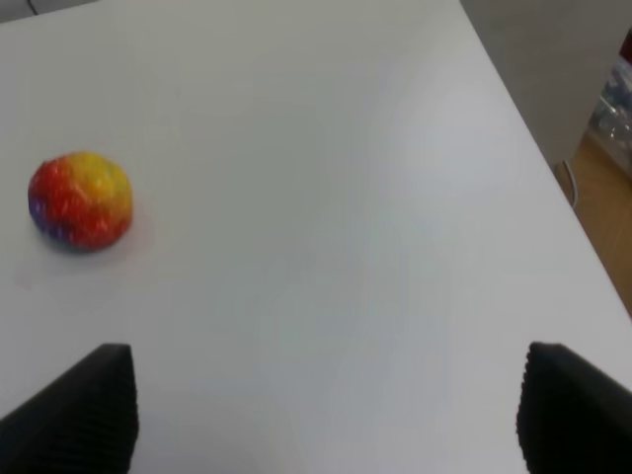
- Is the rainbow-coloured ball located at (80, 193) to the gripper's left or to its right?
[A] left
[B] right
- A
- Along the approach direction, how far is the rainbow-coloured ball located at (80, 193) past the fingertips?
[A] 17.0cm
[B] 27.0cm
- B
